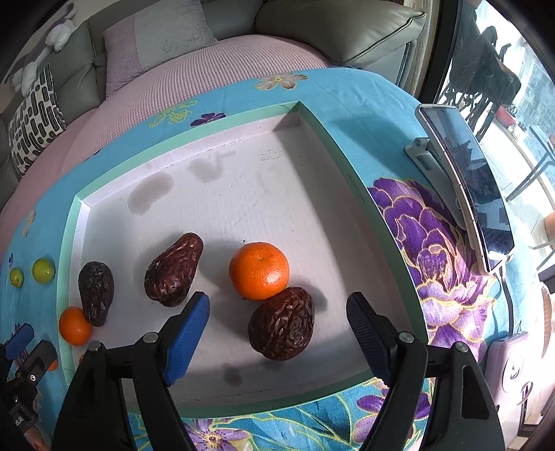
distance camera the point at x=159, y=247
Looking through the camera, the point at x=159, y=247 is about 16.2 centimeters away.
Tell me the distance from the viewpoint to the point at x=409, y=393.
The range from the camera to the point at x=409, y=393 is 4.2 centimeters.
Depth check: which is nearer the camera, the point at x=290, y=194 or the point at x=319, y=380?
Of the two, the point at x=290, y=194 and the point at x=319, y=380, the one nearest the camera is the point at x=319, y=380.
The point at x=229, y=103 — depth?
The range from the camera to the point at x=229, y=103 is 24.5 centimeters.
What's the depth to the point at x=281, y=93?
In this image, the depth of the point at x=281, y=93 is roughly 24.5 centimeters.
The point at x=412, y=273 is less than 9 centimeters from camera, true?
no
How far from the point at x=229, y=103 is the point at x=290, y=194?
The distance of the point at x=290, y=194 from the point at x=229, y=103 is about 18.4 centimeters.
